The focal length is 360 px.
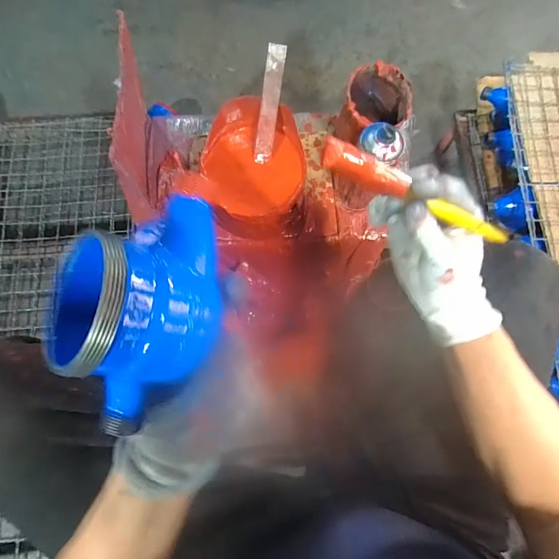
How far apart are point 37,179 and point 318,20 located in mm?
844

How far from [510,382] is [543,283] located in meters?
0.179

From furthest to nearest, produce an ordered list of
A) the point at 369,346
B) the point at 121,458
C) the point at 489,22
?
1. the point at 489,22
2. the point at 369,346
3. the point at 121,458

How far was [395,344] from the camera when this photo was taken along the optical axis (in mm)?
668

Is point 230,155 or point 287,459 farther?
point 287,459

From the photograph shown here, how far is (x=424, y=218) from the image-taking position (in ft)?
0.887

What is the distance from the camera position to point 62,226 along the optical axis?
28.47 inches

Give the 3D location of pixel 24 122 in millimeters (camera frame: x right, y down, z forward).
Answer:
(-534, -329, 755)

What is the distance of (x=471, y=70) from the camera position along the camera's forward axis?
972 millimetres

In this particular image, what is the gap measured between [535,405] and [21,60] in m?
1.247

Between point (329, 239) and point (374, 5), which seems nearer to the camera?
point (329, 239)

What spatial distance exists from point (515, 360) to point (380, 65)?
18.48 inches

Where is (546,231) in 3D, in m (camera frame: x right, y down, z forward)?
(0.478, -0.087, 0.645)

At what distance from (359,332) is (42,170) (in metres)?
0.733

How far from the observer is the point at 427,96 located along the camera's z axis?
0.959 metres

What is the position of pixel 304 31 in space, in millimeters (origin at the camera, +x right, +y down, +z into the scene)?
(71, -693, 1006)

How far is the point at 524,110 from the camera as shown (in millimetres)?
686

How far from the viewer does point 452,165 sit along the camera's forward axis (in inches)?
35.43

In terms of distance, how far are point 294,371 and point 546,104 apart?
71.4 centimetres

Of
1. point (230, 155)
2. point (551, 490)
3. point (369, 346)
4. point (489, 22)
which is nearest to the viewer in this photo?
point (551, 490)

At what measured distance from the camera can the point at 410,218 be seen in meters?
0.268

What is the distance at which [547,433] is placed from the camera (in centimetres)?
30.4

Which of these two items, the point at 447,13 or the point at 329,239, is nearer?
the point at 329,239
